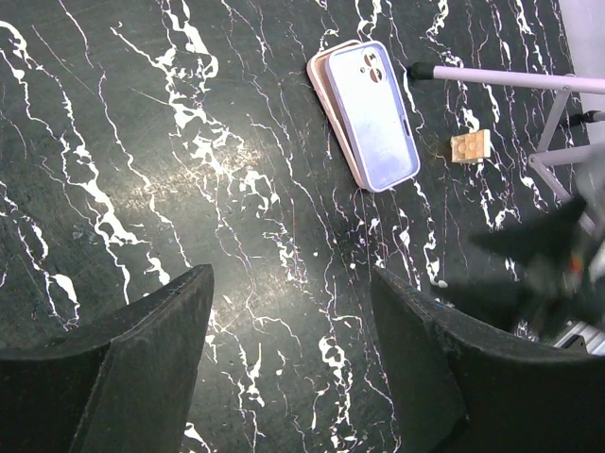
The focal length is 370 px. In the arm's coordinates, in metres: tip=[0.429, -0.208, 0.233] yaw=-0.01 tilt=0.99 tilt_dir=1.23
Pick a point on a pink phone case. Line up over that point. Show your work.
Pink phone case: at (316, 66)
Where the gripper would land: (192, 256)
Offset right in the image: about 0.117 m
Offset up in the image: about 0.194 m
Image right, in the arm's axes = (cos(yaw), sin(yaw)) = (cos(-0.01), sin(-0.01)) = (1.000, -0.010)
Image up, in the arm's axes = (-sin(yaw), cos(yaw)) = (0.010, 1.000)
Move = offset right * image right + offset up * image up = 0.117 * (1.000, -0.010) + 0.194 * (0.010, 1.000) = (0.119, 0.193) m
Target = tip + move = (0.429, -0.208) + (0.119, 0.193) = (0.548, -0.015) m
Distance to move = sqrt(0.119^2 + 0.193^2) = 0.227 m
Lined up already (within 0.02 m)? 0.227 >= 0.02, so no
